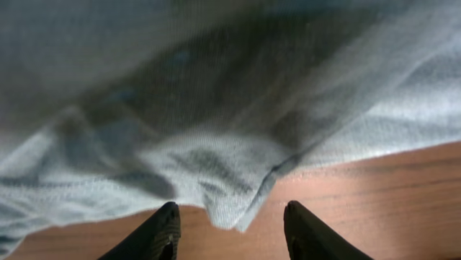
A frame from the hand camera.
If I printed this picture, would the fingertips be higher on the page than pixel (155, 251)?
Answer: Yes.
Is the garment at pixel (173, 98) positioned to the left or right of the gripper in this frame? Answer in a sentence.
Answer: The lateral correction needed for the garment at pixel (173, 98) is to the left.
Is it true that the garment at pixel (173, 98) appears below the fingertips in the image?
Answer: No.
